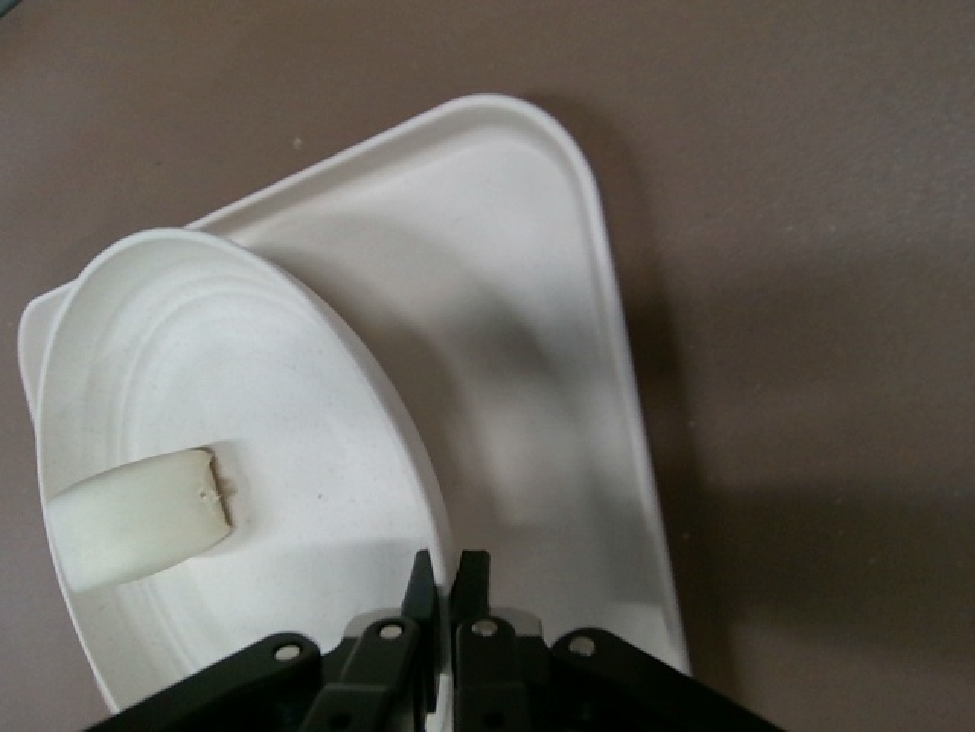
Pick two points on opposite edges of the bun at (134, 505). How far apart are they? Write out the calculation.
Actual size ≈ 4.0 cm
Opposite edges: (122, 465), (154, 573)
Size in pixels = √((154 - 122)² + (573 - 465)²) = 113 px
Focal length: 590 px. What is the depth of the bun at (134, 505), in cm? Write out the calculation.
Distance = focal length · actual size / size in pixels = 590 · 4.0 / 113 = 20.9 cm
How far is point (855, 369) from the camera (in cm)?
12.8
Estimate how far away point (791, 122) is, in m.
0.127
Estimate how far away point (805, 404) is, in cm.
13.4
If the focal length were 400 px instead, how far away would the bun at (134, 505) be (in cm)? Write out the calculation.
Distance = focal length · actual size / size in pixels = 400 · 4.0 / 113 = 14.2 cm
